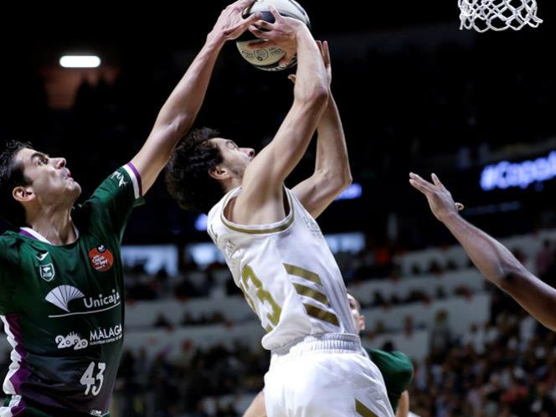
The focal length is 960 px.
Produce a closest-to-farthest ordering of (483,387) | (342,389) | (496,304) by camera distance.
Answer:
1. (342,389)
2. (483,387)
3. (496,304)

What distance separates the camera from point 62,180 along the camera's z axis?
4.64 m

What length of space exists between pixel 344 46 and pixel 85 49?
6.42 m

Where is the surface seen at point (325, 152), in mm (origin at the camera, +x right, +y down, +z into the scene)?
(239, -281, 4839)

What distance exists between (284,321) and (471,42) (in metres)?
19.9

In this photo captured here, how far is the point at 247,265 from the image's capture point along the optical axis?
408 centimetres

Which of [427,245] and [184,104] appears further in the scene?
[427,245]

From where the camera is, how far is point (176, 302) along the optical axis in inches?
798

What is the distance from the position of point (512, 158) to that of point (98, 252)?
16.0m

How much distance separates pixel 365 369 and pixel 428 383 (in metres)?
12.2

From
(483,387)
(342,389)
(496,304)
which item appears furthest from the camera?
(496,304)

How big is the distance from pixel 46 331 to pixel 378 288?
15.7 meters

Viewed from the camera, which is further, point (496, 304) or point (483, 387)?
point (496, 304)

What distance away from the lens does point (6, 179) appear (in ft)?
15.2

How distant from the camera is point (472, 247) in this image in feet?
13.0

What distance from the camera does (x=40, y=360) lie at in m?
4.36

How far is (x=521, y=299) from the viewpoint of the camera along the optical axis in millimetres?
3915

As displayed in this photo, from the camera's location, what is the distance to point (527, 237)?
1929 centimetres

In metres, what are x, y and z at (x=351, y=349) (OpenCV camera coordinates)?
(0.30, 0.59, 3.96)

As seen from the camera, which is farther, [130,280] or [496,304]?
[130,280]

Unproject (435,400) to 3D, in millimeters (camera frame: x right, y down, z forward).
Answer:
(2418, 2946, 14567)

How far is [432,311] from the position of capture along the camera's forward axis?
18181mm

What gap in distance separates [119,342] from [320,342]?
1153 mm
